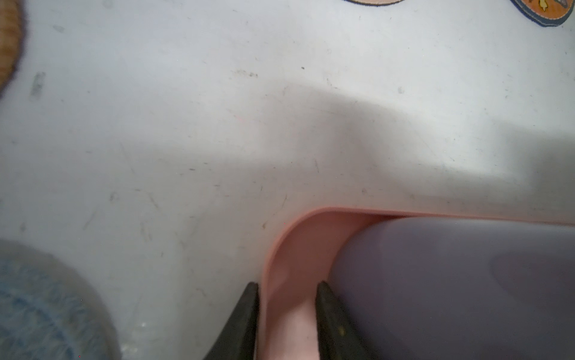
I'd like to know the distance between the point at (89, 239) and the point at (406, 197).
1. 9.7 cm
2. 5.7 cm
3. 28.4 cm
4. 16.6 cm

4

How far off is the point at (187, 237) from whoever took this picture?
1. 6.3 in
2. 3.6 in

2

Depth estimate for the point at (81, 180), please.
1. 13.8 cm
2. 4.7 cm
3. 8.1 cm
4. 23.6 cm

3

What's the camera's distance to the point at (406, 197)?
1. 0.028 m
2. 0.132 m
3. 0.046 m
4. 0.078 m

2

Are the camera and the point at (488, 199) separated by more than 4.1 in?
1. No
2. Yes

2

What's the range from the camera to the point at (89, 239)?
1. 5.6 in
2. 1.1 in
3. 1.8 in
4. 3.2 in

4

